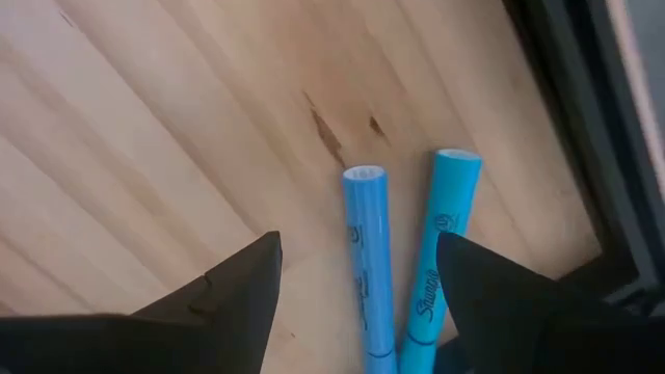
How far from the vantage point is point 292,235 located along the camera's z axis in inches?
5.98

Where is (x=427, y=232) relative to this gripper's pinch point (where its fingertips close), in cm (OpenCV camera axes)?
(3.2, 0.0, 3.6)

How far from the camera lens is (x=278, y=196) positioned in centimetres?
14.5

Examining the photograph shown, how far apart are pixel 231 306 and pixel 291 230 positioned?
87 mm

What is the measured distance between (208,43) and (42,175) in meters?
0.086

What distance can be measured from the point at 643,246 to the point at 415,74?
0.131 m

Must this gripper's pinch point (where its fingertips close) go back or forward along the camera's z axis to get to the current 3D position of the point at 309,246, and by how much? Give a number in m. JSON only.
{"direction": "forward", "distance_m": 0.045}

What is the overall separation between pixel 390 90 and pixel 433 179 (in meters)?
0.040

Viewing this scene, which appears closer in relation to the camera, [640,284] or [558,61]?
[558,61]

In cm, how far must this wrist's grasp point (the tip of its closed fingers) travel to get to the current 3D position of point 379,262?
3.7

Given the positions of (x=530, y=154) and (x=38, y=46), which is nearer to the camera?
(x=38, y=46)

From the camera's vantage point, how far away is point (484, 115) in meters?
0.139

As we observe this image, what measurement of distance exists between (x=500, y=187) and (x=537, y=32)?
0.210 ft

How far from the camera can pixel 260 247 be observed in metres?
0.091

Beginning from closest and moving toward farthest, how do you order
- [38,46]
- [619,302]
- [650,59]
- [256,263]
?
[256,263]
[38,46]
[650,59]
[619,302]

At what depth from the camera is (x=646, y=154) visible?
13.3cm

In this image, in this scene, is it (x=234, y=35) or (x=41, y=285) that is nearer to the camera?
(x=234, y=35)

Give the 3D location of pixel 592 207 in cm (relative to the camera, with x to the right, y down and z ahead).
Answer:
(12.6, 0.8, 15.8)

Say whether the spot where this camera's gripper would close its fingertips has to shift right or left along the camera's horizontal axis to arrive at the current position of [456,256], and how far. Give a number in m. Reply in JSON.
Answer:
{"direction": "right", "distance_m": 0.024}

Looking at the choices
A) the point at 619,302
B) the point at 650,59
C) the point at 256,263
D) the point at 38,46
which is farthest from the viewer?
the point at 619,302

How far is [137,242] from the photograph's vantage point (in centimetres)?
14.7

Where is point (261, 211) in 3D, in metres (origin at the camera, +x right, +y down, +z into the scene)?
(-0.029, 0.009, 0.146)

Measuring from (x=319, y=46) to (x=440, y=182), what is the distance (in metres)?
0.071

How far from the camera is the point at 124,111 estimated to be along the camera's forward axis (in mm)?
127

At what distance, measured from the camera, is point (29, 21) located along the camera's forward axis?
114 mm

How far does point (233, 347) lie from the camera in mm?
66

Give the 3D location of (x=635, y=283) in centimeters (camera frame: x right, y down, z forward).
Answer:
(14.4, 4.4, 15.6)
